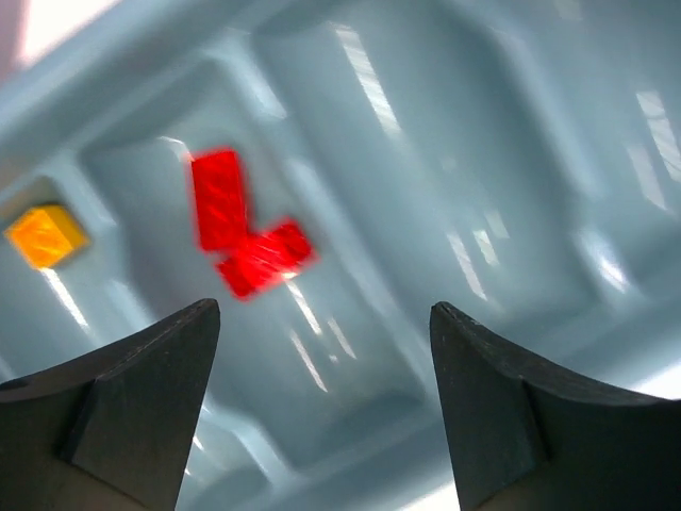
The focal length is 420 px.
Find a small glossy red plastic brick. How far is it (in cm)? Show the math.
Position in the image: (218, 178)
Edge pixels: (215, 151), (225, 249)
Span in the image = √((225 − 215)² + (249 − 151)²) = 99 px
Physical span ≈ 6.2 cm
Distance = focal length × physical span / span in the image = 420 × 6.2 / 99 = 26.3 cm
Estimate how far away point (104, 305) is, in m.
0.296
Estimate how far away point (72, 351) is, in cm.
29.2
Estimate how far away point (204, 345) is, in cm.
13.5
